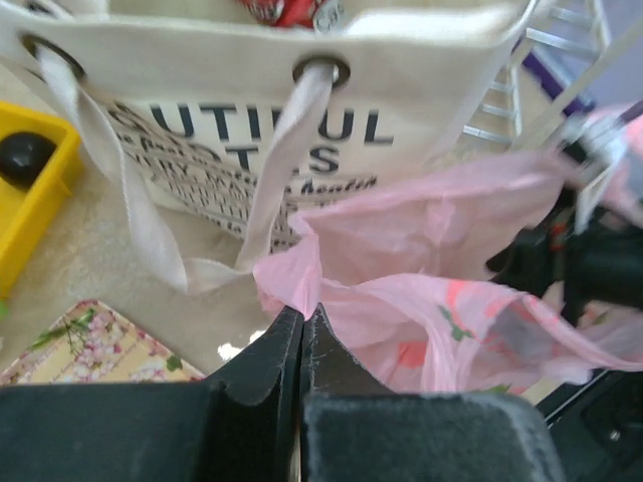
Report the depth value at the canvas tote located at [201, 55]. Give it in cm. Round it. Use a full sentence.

Measured from the camera, the canvas tote located at [201, 55] is 18 cm away.

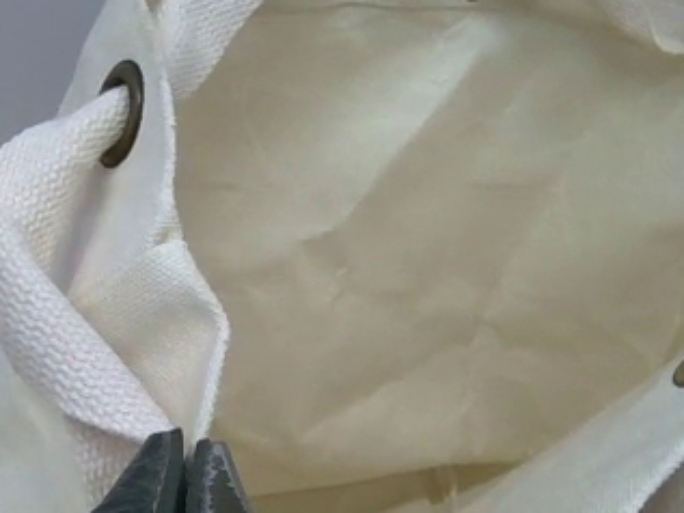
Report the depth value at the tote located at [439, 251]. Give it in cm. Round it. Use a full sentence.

Measured from the camera, the tote located at [439, 251] is 44 cm away.

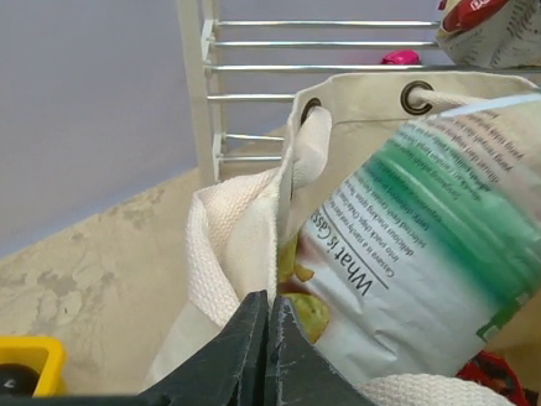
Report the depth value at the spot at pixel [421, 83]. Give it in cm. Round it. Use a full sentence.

Measured from the camera, the spot at pixel [421, 83] is 38 cm away.

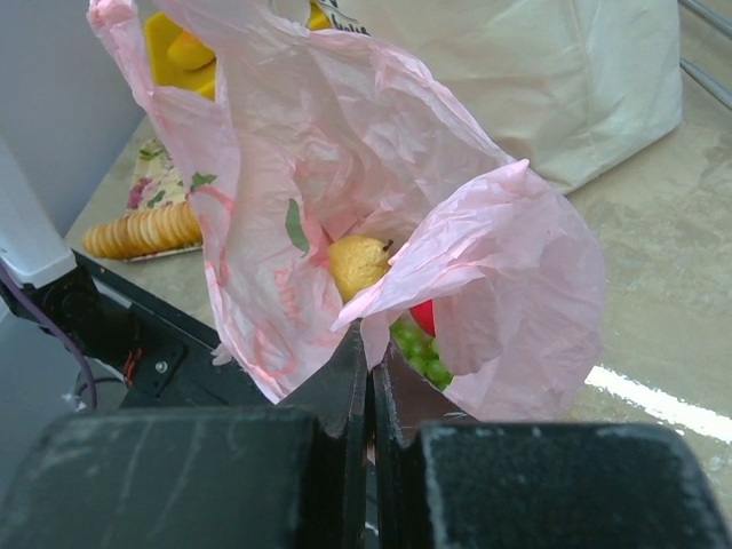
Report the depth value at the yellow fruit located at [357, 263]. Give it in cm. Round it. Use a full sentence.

Measured from the camera, the yellow fruit located at [357, 263] is 43 cm away.

